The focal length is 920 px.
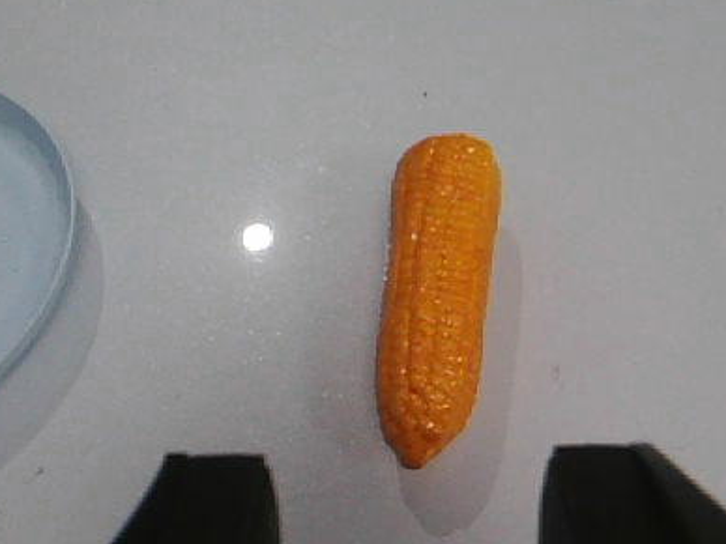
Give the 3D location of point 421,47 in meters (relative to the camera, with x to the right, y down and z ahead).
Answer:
(0.029, -0.109, 0.447)

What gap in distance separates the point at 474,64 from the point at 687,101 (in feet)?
0.33

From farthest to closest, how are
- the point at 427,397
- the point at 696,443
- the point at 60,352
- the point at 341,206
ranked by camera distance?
1. the point at 341,206
2. the point at 60,352
3. the point at 696,443
4. the point at 427,397

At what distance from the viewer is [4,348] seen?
1.246 ft

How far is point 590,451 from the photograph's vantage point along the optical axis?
11.3cm

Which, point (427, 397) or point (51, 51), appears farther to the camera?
point (51, 51)

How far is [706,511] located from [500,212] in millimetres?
308

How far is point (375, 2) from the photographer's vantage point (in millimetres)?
463

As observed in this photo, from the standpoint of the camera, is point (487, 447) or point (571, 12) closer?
point (487, 447)

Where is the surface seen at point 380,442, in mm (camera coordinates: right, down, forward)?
(7, 65, 351)

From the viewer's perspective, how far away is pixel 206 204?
40.9 centimetres

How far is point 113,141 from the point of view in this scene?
1.410 ft

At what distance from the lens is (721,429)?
0.35 m

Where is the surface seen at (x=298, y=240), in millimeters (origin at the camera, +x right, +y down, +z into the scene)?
(-28, -14, 398)

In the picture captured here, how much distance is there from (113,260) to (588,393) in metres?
0.20

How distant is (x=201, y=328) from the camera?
1.246ft

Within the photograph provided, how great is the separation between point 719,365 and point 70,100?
31.4 cm

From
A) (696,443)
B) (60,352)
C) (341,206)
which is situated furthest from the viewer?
(341,206)

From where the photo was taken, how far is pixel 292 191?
16.13 inches

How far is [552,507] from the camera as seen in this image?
109 mm

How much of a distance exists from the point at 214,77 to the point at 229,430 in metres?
0.18

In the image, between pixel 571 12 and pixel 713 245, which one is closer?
pixel 713 245

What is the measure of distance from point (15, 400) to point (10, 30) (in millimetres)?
201
